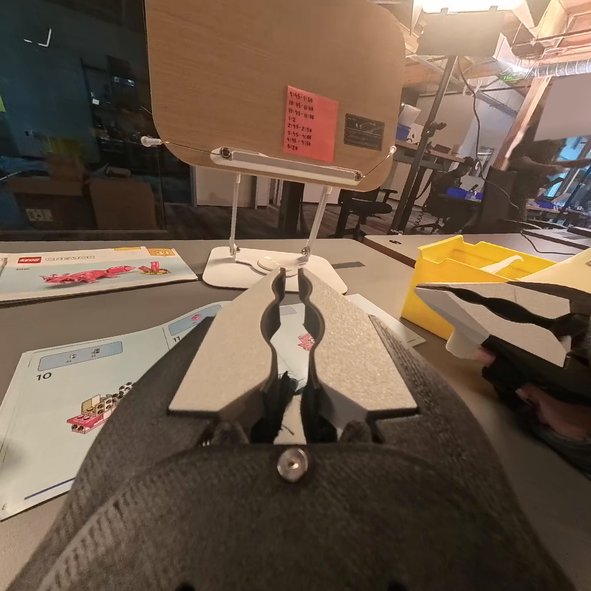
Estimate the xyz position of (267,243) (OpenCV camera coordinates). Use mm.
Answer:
(-63, -118, 555)

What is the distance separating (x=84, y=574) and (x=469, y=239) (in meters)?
1.166

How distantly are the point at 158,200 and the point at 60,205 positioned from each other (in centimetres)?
78.1

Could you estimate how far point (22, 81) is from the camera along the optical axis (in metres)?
3.045

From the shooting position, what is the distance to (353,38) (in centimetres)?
33.6

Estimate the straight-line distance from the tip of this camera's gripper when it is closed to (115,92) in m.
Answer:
4.896

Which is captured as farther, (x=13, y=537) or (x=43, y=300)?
(x=43, y=300)

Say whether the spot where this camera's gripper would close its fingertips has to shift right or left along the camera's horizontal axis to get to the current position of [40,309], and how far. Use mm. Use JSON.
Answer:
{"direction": "left", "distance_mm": 258}

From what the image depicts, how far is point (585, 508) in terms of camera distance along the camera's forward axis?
0.553 feet

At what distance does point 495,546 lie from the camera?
4.1 cm

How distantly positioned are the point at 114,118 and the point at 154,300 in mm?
4564

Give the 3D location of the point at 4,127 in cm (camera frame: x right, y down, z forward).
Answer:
(-364.6, -210.3, 310.6)

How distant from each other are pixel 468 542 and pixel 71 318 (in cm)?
32.5

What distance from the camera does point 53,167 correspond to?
217.4 cm

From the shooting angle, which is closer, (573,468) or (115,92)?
(573,468)

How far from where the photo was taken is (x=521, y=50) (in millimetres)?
4017

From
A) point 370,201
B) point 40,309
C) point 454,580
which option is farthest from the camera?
point 370,201

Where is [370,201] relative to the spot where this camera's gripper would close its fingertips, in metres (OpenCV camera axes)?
(0.800, -0.981, 2.483)

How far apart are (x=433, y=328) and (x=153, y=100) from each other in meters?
0.432

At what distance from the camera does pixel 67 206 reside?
7.094 ft

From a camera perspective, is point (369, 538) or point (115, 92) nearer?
point (369, 538)

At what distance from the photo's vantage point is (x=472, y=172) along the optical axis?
3787mm

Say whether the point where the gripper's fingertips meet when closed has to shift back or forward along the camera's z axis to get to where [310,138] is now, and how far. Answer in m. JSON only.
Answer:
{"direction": "forward", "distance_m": 0.194}

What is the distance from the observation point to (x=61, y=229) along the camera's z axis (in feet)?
7.299

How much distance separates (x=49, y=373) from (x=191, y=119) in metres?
0.291

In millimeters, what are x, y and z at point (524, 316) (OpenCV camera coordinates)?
(174, 16, 189)

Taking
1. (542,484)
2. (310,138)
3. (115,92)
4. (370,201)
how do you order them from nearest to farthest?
(542,484) → (310,138) → (370,201) → (115,92)
